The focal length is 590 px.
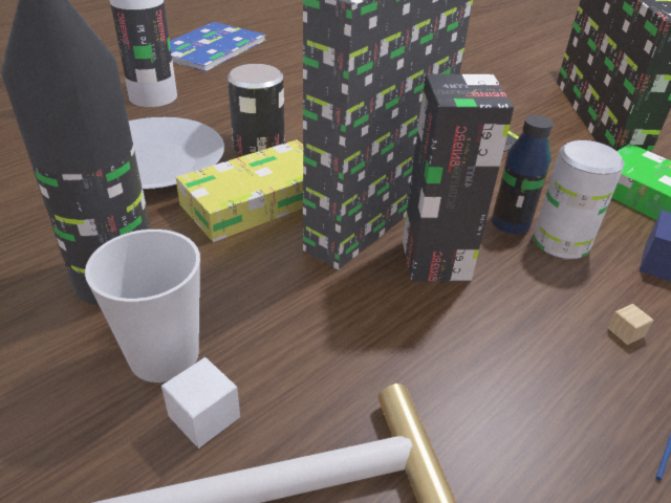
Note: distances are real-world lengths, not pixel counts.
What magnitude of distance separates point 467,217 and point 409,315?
0.12m

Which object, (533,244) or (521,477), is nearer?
(521,477)

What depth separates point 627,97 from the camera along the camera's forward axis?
811 mm

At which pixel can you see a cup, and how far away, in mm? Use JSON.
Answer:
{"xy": [154, 320], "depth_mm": 463}

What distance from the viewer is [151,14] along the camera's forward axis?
0.86 m

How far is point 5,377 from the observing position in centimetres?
52.3

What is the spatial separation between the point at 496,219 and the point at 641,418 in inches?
11.18

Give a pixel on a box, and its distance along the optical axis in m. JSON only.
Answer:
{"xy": [454, 174], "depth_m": 0.555}

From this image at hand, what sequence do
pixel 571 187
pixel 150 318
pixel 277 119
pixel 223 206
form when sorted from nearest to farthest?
1. pixel 150 318
2. pixel 571 187
3. pixel 223 206
4. pixel 277 119

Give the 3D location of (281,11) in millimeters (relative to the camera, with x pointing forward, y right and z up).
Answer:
(1326, -121, 540)

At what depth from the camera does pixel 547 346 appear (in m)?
0.57

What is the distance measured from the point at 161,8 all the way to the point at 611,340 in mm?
749

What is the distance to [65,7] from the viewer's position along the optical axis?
44.8 centimetres

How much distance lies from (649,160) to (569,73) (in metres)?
0.29

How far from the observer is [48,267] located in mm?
637

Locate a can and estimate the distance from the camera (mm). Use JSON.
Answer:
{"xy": [256, 107], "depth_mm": 775}

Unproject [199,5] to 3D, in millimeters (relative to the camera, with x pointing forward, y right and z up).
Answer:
(1333, -306, 555)

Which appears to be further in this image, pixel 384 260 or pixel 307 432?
pixel 384 260

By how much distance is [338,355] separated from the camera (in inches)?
21.90

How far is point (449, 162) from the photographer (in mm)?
547
